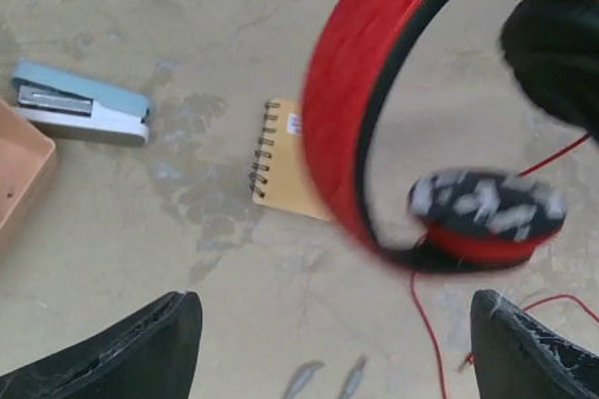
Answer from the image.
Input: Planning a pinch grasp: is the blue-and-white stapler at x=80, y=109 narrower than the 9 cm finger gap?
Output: yes
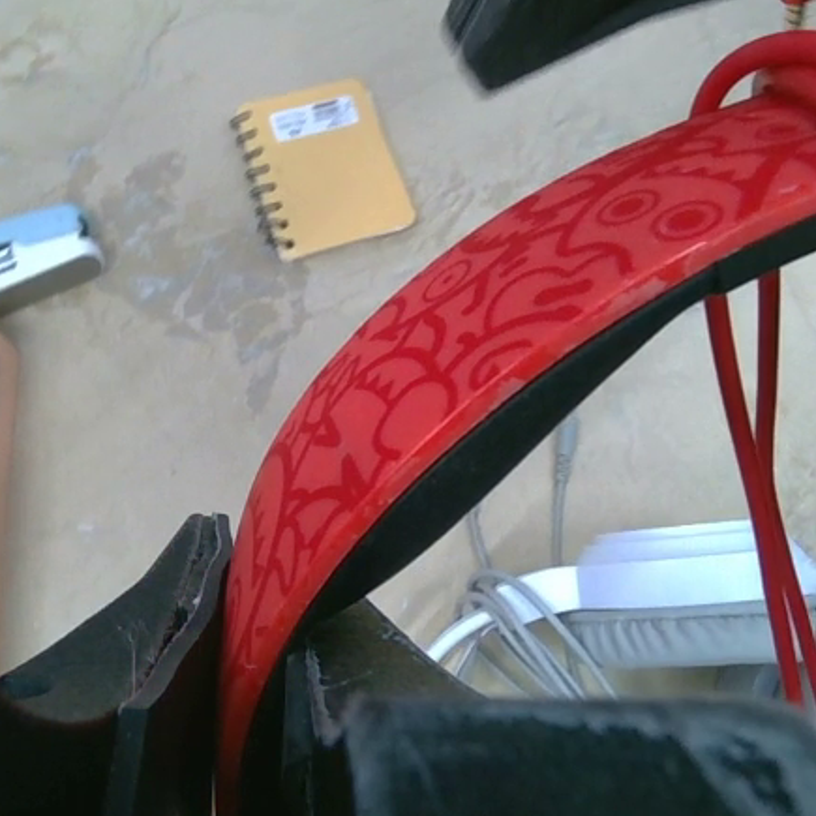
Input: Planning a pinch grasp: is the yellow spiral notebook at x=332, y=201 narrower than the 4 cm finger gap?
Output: no
